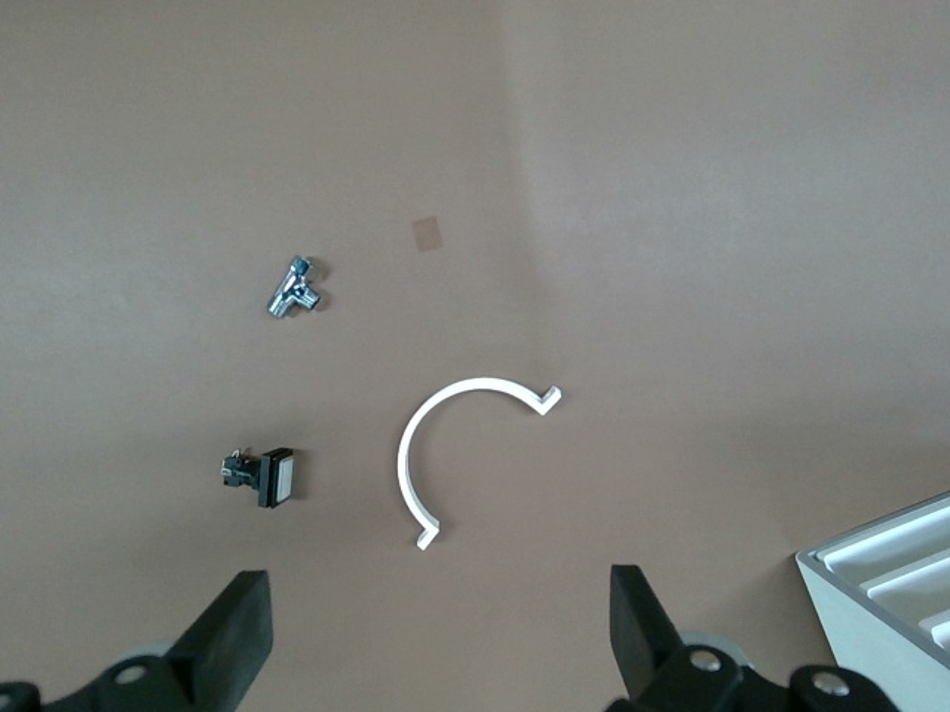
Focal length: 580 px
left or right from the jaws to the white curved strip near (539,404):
right
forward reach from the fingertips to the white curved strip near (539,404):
15 in
